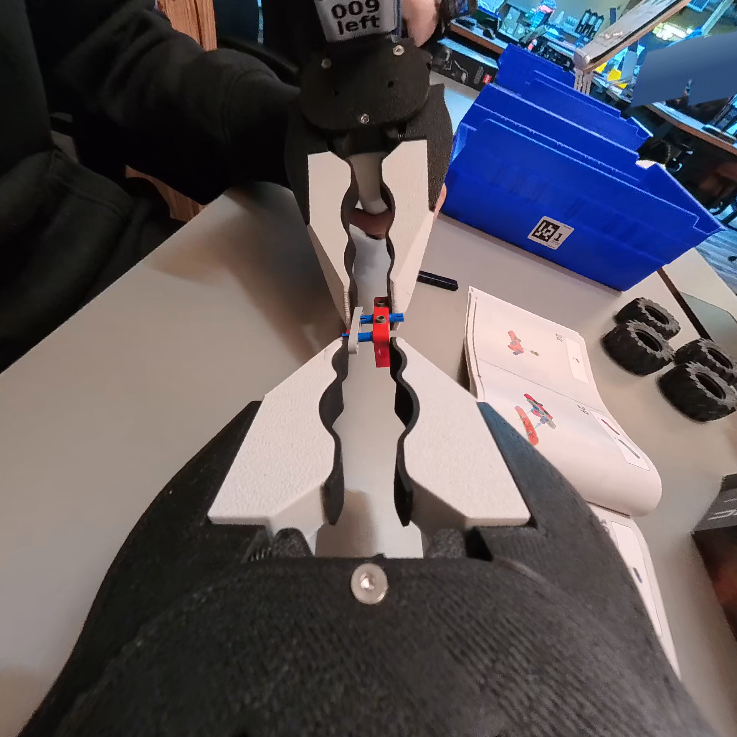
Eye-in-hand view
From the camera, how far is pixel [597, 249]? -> 373mm
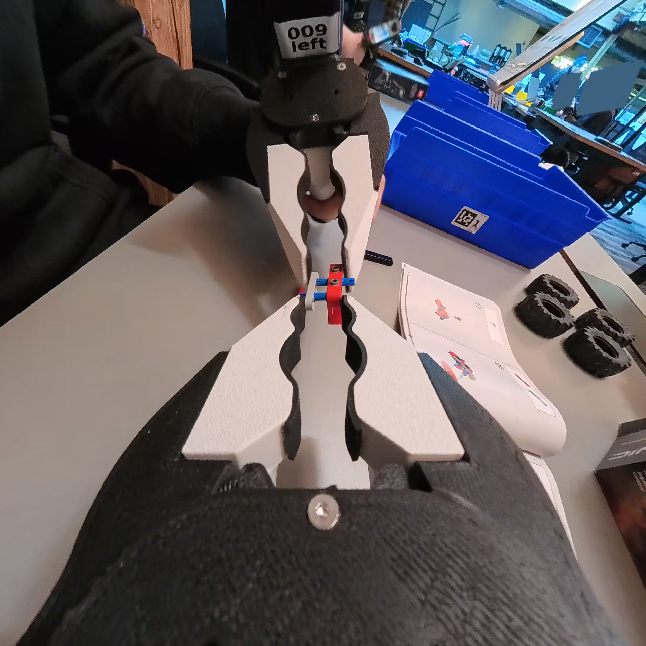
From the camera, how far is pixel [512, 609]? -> 39mm
